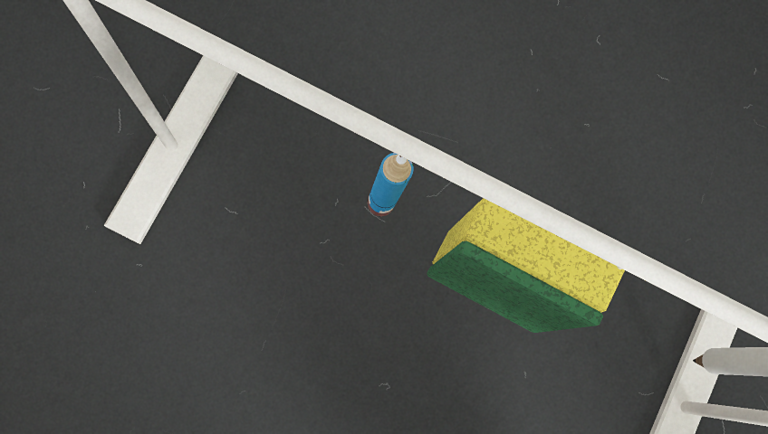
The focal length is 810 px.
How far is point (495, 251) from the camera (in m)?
0.359
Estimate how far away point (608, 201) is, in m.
0.678
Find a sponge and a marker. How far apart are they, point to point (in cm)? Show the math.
Sponge: at (524, 271), depth ~ 35.9 cm
Marker: at (389, 183), depth ~ 38.8 cm
Difference across the image ~ 7.2 cm
Depth difference = 38.8 - 35.9 = 2.9 cm
Straight-line distance = sqrt(difference across the image**2 + depth difference**2) = sqrt(7.2**2 + 2.9**2) = 7.8 cm
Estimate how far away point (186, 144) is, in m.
0.642
